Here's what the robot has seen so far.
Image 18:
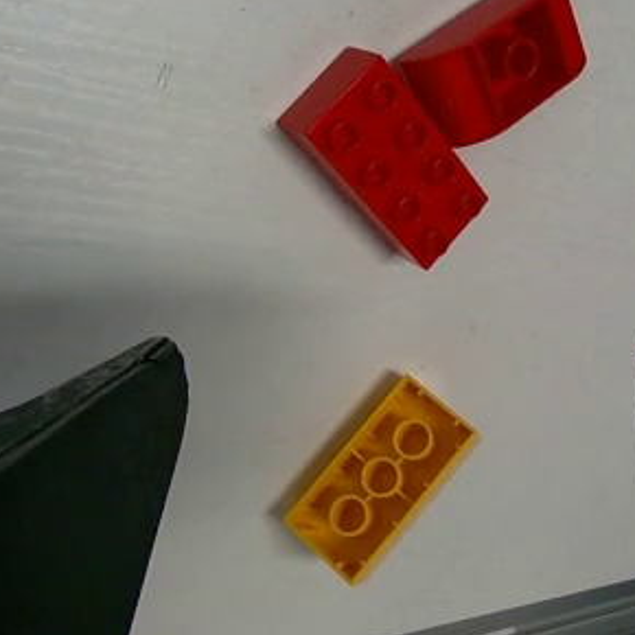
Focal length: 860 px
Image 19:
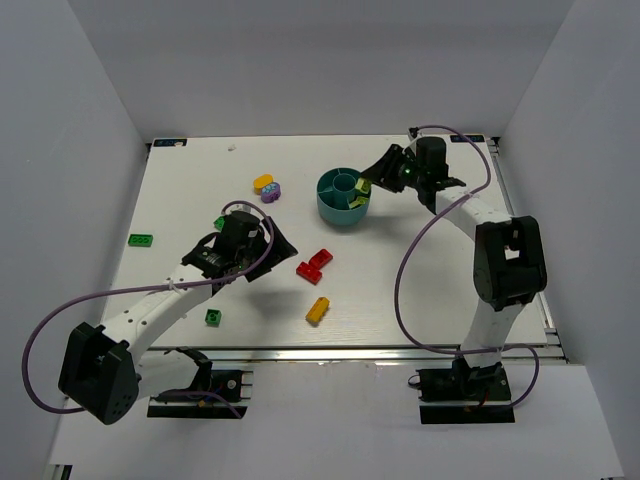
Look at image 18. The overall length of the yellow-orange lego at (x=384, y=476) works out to 6.5 cm.
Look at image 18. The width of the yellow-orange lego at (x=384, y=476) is 3.5 cm.
